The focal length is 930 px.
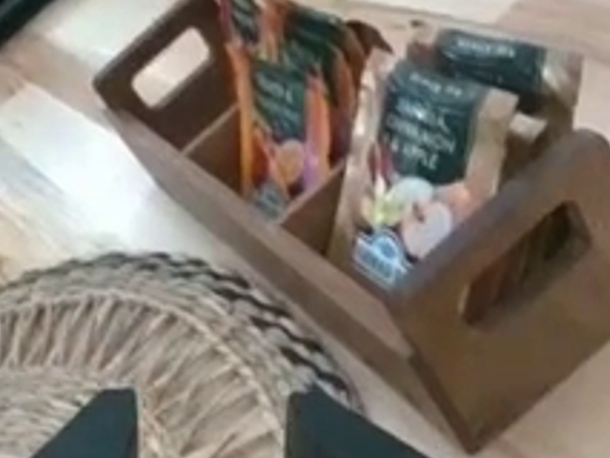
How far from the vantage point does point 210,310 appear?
361 mm

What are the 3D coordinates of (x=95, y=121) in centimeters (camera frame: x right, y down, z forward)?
(-12.4, -6.4, 54.2)

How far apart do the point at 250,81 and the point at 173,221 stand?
10.3 cm

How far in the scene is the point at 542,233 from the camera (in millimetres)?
259

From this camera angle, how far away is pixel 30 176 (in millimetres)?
533

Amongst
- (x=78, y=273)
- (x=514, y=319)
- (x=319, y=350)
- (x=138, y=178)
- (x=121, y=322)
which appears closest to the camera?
(x=514, y=319)

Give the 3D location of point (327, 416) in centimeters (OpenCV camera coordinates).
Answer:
(0.2, 2.0, 9.9)

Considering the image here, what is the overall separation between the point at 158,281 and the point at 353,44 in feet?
0.455

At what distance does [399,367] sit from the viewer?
0.871ft

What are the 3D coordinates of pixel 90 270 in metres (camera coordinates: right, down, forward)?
(-0.100, 0.019, 0.421)

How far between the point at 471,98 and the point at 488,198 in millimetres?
27

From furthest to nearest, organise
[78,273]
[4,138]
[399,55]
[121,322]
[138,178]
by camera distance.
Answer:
[4,138] → [138,178] → [78,273] → [121,322] → [399,55]

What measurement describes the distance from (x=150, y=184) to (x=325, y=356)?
0.175m

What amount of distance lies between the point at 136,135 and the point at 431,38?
0.151 metres

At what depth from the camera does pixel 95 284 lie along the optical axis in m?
0.410

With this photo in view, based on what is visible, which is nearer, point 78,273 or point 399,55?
point 399,55

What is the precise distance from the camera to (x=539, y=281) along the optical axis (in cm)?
26.1

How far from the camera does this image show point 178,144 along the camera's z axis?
44.3cm

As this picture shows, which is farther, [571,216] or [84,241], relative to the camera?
[84,241]

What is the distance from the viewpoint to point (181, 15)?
0.423 meters

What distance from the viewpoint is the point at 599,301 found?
27.1 centimetres

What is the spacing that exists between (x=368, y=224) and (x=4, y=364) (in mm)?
199

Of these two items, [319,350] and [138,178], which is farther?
[138,178]
